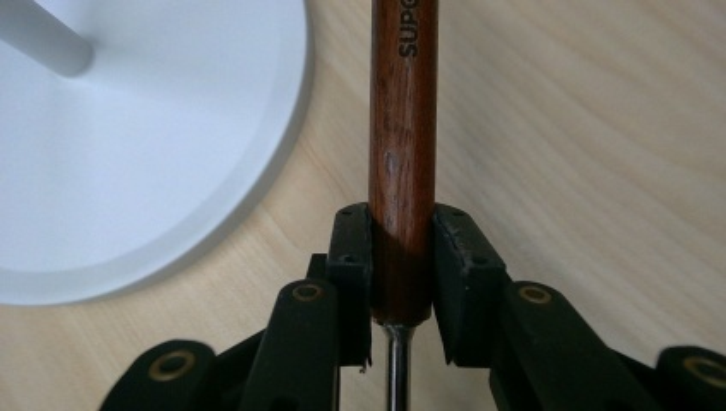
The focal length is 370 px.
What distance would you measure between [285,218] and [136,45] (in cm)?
10.2

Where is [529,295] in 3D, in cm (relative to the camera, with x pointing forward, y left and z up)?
(7.1, -3.2, -1.7)

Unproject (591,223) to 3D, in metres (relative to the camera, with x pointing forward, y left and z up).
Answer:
(0.140, -0.087, -0.006)

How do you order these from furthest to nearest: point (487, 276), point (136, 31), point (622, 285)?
point (136, 31), point (622, 285), point (487, 276)

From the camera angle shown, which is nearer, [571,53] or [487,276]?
[487,276]

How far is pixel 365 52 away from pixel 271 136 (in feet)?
0.19

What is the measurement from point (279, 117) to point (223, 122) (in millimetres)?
24

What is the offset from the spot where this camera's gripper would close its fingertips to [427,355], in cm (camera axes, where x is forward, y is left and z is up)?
(2.4, -1.5, -4.6)

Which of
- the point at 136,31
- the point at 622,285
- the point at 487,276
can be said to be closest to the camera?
the point at 487,276

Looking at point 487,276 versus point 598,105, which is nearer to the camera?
point 487,276

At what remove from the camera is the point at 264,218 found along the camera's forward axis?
15.2cm

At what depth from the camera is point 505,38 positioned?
0.514 feet

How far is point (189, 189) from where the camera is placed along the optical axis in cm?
14.6

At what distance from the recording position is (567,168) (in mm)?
144

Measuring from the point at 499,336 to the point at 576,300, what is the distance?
80mm

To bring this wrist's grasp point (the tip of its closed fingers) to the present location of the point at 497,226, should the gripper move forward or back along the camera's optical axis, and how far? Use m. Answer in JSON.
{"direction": "forward", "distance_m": 0.030}

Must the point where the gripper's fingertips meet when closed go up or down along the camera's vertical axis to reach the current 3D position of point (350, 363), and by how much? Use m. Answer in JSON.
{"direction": "down", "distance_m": 0.026}

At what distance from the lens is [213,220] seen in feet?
0.47

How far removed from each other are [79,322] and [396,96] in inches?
6.20

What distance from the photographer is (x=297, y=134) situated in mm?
155

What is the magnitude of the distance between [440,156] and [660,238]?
8.6cm

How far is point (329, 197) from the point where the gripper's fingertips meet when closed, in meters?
0.05

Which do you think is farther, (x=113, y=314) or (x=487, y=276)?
(x=113, y=314)

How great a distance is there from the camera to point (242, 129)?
0.487 feet

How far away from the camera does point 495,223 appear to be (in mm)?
143

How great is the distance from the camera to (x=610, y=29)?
6.03 inches

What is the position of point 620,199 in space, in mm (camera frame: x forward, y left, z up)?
(140, -99, 3)
